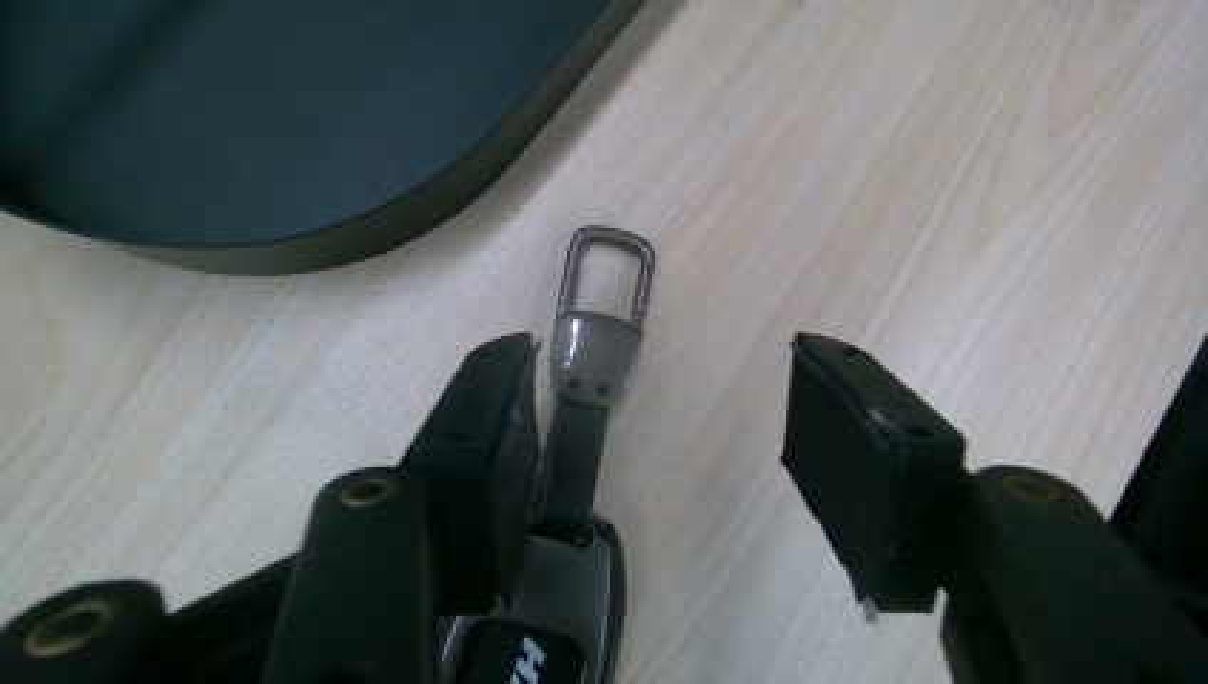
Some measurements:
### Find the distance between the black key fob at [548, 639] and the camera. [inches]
5.0 inches

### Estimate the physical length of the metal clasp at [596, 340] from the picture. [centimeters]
4.2 centimeters

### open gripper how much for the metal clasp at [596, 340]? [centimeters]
2.0 centimeters

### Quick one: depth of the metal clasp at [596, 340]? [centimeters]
14.2 centimeters

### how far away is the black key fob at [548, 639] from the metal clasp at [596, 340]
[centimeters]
6.4 centimeters

